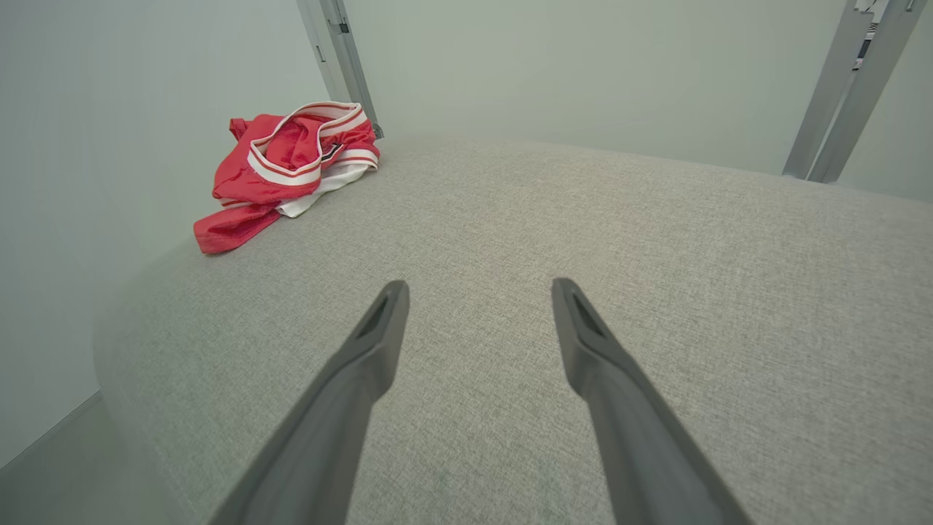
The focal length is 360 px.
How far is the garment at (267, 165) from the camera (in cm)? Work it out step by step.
Physical size ≈ 19.6 cm
Opposite edges: (212, 194), (365, 115)
Size in the image = sqrt((365 - 212)^2 + (194 - 115)^2) = 172 px
Distance from the camera = focal length * physical size / size in the image = 360 * 19.6 / 172 = 41.0 cm
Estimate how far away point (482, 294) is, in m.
0.251
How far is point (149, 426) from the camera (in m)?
0.244
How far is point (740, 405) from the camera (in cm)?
16.8
